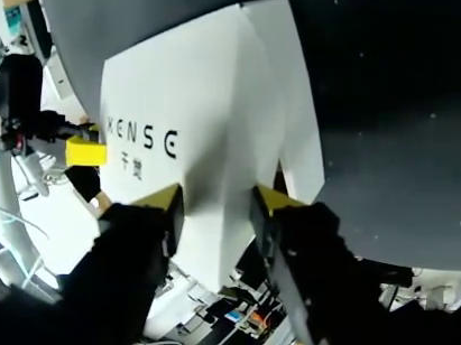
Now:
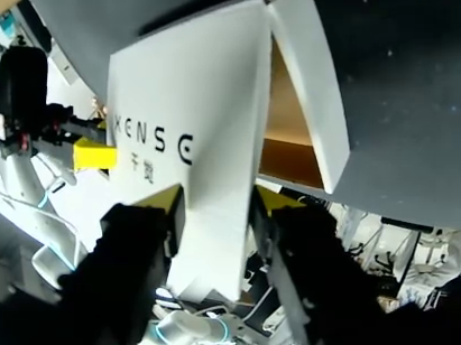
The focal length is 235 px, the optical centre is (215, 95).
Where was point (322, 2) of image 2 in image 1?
[299, 15]
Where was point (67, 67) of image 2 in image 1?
[62, 81]
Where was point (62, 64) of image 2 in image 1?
[57, 76]
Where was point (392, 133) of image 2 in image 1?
[367, 156]
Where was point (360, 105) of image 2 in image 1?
[334, 124]
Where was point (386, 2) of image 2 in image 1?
[358, 13]
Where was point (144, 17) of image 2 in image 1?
[141, 27]
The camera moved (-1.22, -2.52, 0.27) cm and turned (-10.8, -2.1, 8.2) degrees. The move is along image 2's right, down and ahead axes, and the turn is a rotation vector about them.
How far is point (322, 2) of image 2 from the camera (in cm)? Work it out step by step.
In image 1: (299, 15)
Lens distortion: too large to triangulate
Estimated depth ≈ 10.5 cm
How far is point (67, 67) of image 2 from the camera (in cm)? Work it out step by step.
In image 1: (62, 81)
Lens distortion: too large to triangulate
Estimated depth ≈ 237.8 cm
